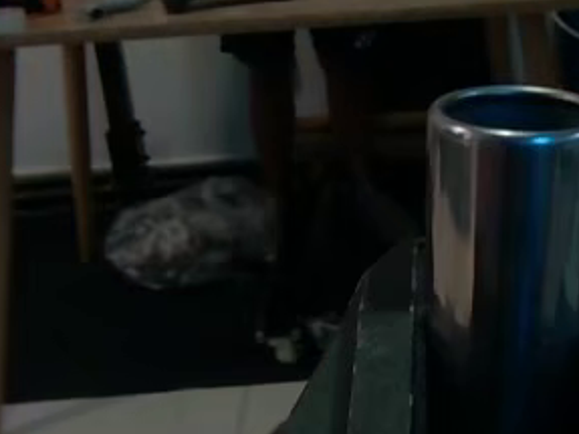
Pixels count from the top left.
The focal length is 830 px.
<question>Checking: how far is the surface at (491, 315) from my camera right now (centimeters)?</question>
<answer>7.5 cm.</answer>
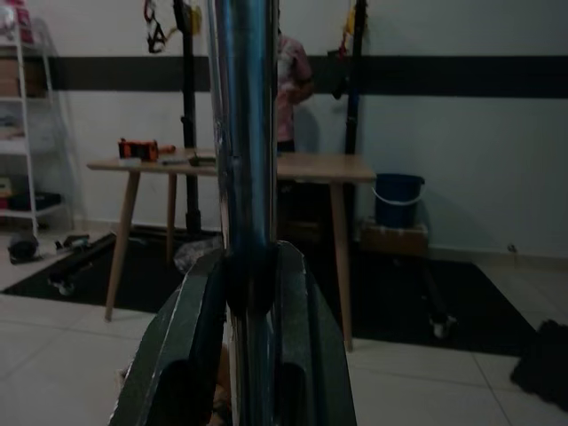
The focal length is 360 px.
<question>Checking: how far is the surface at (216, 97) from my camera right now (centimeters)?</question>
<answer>9.1 cm.</answer>
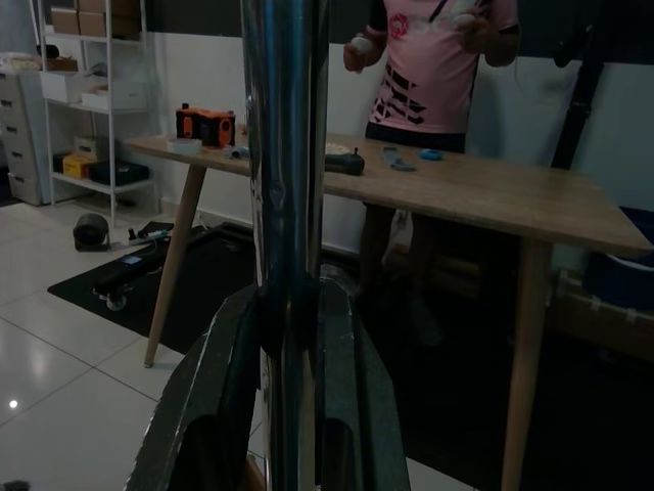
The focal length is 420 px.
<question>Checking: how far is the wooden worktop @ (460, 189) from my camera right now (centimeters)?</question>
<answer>84.7 cm.</answer>
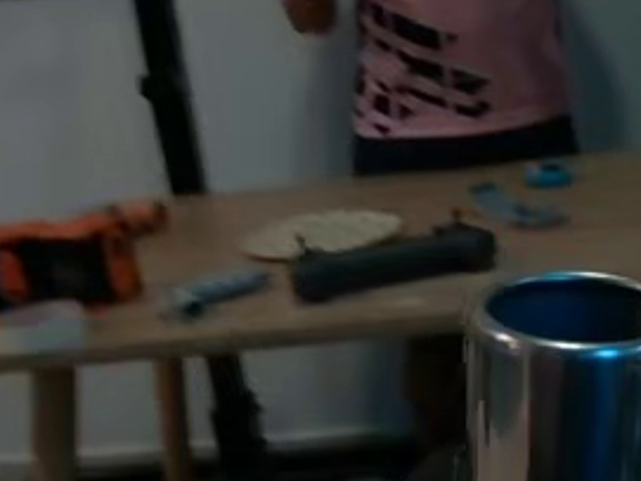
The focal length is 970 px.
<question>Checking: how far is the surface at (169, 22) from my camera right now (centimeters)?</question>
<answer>155.3 cm.</answer>
